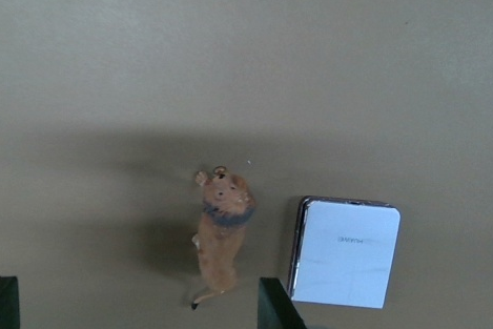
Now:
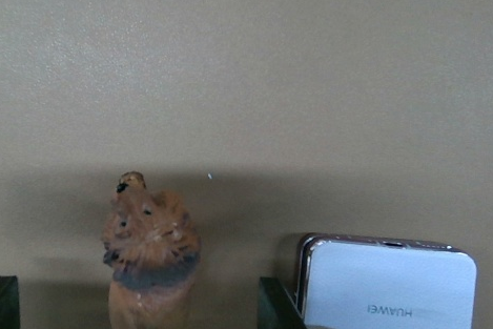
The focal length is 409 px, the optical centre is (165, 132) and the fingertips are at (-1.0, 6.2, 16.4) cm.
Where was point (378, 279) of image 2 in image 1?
[345, 222]
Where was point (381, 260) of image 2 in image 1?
[347, 211]
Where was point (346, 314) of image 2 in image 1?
[325, 242]
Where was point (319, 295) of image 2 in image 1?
[310, 231]
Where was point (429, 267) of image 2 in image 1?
[374, 216]
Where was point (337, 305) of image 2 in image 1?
[321, 237]
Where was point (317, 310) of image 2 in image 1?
[309, 240]
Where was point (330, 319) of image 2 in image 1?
[316, 245]
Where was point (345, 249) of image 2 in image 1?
[327, 205]
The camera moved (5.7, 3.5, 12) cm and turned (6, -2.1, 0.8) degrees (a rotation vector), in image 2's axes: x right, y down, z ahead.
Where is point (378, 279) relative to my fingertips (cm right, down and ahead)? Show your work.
In image 1: (345, 222)
Lens distortion: small, but the parallax is too slight for a reliable depth
Depth by eye ≈ 18.4 cm
Right of the camera = (x − centre x) × depth / focal length = (378 − 165) × 18.4 / 409 = 9.6 cm
Down from the camera = (y − centre y) × depth / focal length = (279 − 132) × 18.4 / 409 = 6.6 cm
From the fingertips = (right, down, depth) − fingertips = (9.6, 6.6, 18.4) − (-1.0, 6.2, 16.4) = (10.6, 0.4, 2.0) cm
Would closing now pinch that exact spot? no
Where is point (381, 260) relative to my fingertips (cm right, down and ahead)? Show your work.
In image 1: (347, 211)
Lens distortion: small
Corrected for the turn = (347, 211) rotated by (-6, 2.1, -0.8) degrees = (372, 256)
Shift in x = 372 − 381 = -9 px, too small to triangulate
Depth by eye ≈ 18.4 cm
Right of the camera = (x − centre x) × depth / focal length = (381 − 165) × 18.4 / 409 = 9.7 cm
Down from the camera = (y − centre y) × depth / focal length = (260 − 132) × 18.4 / 409 = 5.8 cm
From the fingertips = (right, down, depth) − fingertips = (9.7, 5.8, 18.4) − (-1.0, 6.2, 16.4) = (10.7, -0.4, 2.0) cm
Would closing now pinch that exact spot? no
